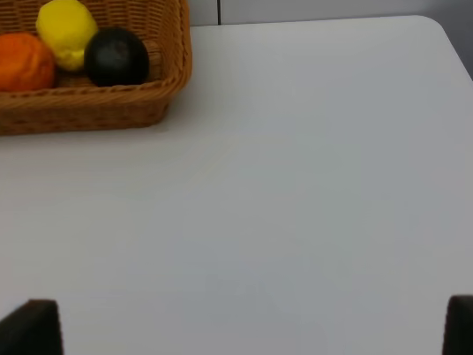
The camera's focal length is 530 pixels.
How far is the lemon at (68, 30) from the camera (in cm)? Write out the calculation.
Actual size: about 6.4 cm
Edge pixels: (50, 2), (83, 53)
Apparent size = sqrt((83 - 50)^2 + (53 - 2)^2) = 61 px
Depth = focal length * actual size / apparent size = 530 * 6.4 / 61 = 55.6 cm
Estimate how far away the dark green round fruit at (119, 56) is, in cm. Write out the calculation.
Actual size: about 6.0 cm
Edge pixels: (85, 56), (147, 56)
Apparent size = 147 - 85 = 62 px
Depth = focal length * actual size / apparent size = 530 * 6.0 / 62 = 51.3 cm
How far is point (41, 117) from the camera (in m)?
0.494
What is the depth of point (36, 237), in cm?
44.4
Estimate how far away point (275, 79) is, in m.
0.585
